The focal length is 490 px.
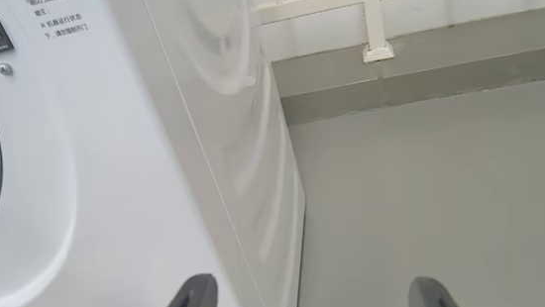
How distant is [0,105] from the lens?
369 mm

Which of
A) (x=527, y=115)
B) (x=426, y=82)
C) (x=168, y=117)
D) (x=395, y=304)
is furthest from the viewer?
(x=426, y=82)

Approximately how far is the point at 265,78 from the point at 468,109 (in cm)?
51.3

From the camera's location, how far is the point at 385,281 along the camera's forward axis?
659mm

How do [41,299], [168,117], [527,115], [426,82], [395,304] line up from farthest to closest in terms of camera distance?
[426,82] > [527,115] > [395,304] > [41,299] > [168,117]

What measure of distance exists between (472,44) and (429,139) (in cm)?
28.9

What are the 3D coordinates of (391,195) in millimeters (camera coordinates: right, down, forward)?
(203, 72, 822)

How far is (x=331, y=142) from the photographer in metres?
1.04

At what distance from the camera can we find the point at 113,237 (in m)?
0.40

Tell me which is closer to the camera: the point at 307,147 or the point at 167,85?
the point at 167,85

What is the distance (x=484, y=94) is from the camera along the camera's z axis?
1038mm

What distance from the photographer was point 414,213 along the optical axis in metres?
0.77

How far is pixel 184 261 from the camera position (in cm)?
40.6

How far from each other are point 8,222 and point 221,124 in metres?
0.20

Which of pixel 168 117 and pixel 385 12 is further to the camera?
pixel 385 12

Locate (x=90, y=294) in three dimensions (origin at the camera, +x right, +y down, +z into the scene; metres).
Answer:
(-0.163, 0.128, 0.440)

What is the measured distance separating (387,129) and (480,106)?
0.627ft

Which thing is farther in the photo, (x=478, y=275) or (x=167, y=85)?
(x=478, y=275)

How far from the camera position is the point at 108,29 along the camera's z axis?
0.31m

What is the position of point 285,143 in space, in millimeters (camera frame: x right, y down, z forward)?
(22, -14, 768)

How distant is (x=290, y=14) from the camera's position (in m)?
1.12

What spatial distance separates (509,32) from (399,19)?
25.0 centimetres
